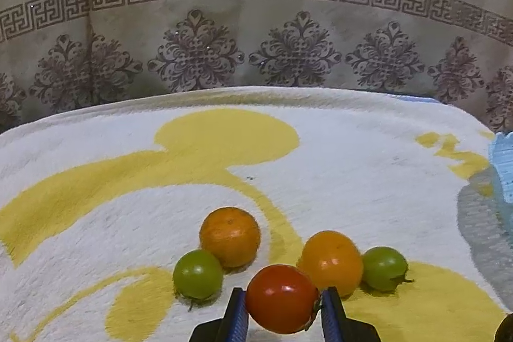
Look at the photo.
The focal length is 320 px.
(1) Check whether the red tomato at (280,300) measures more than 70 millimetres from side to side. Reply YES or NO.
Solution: NO
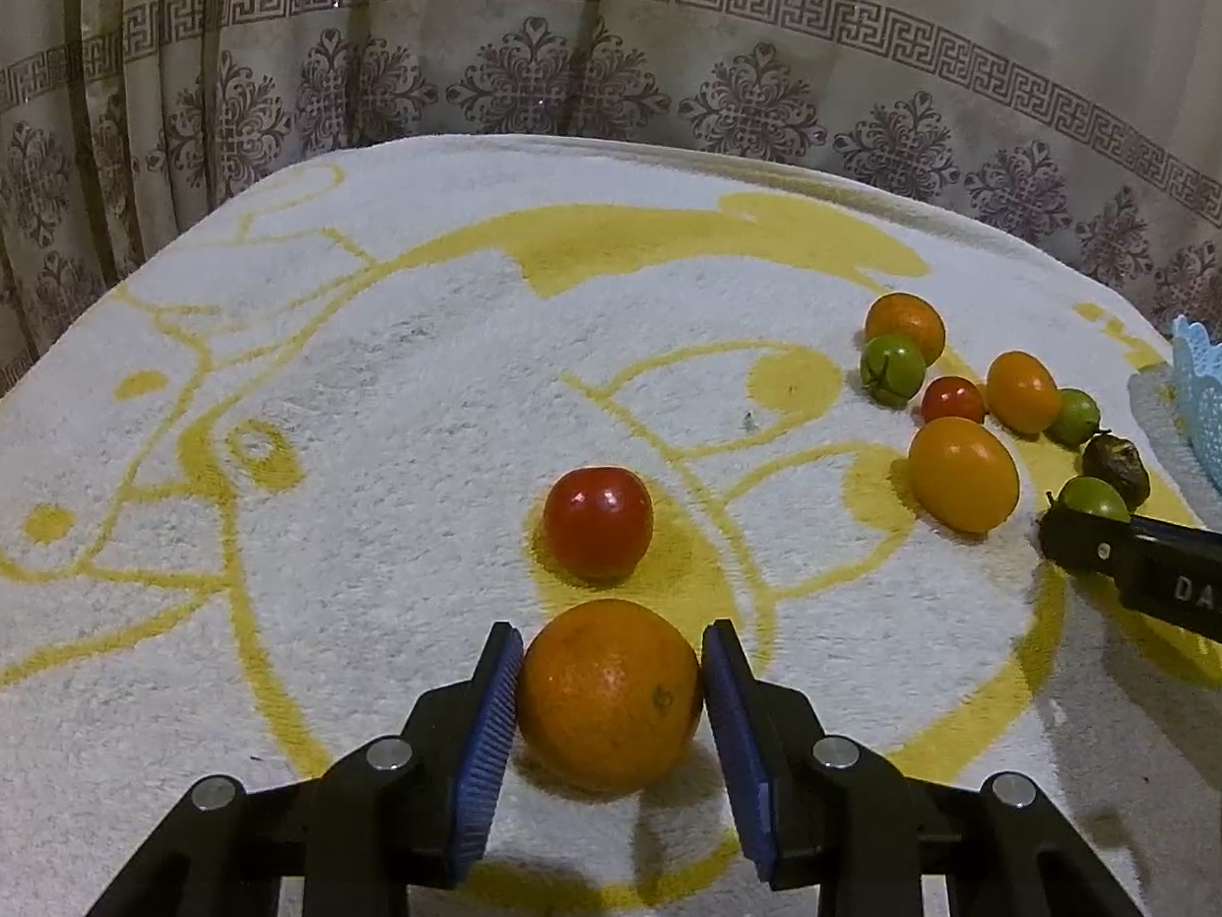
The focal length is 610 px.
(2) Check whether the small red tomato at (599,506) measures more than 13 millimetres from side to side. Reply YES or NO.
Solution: YES
